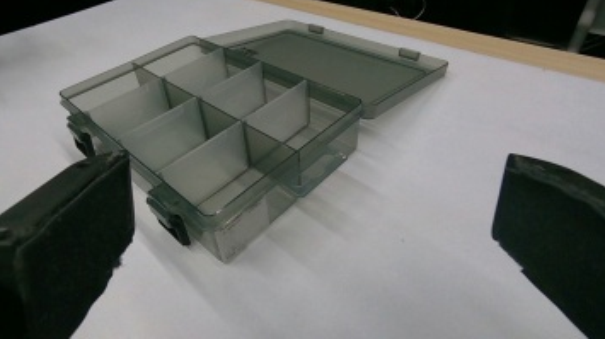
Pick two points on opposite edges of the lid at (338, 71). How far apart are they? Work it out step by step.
Real span ≈ 20.7 cm
Opposite edges: (207, 37), (416, 91)
Span in the image = sqrt((416 - 207)^2 + (91 - 37)^2) = 216 px
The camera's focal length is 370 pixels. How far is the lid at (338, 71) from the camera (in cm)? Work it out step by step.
Distance = focal length * real span / span in the image = 370 * 20.7 / 216 = 35.5 cm
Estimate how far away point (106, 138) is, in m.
0.243
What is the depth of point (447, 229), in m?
0.209
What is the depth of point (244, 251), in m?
0.209
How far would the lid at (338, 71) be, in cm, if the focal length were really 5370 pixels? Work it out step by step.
Distance = focal length * real span / span in the image = 5370 * 20.7 / 216 = 514.6 cm
